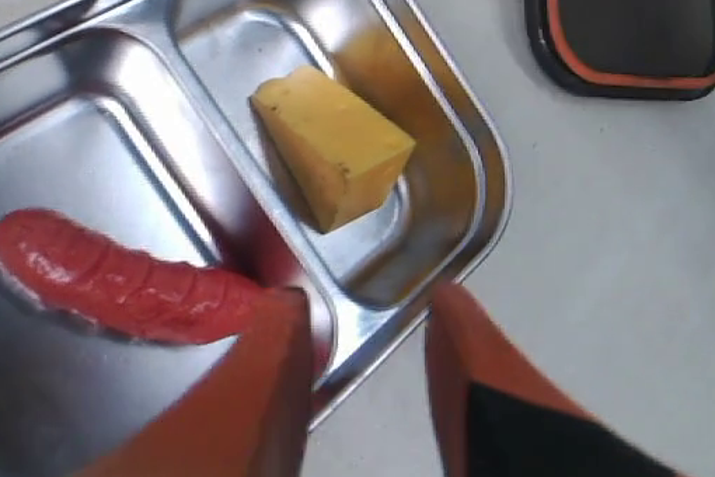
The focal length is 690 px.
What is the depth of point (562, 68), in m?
0.37
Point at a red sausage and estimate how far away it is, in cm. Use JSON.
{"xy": [58, 263], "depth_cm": 22.5}
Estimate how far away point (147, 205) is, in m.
0.27
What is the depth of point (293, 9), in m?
0.30
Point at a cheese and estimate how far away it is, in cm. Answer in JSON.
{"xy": [344, 152], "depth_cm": 26.7}
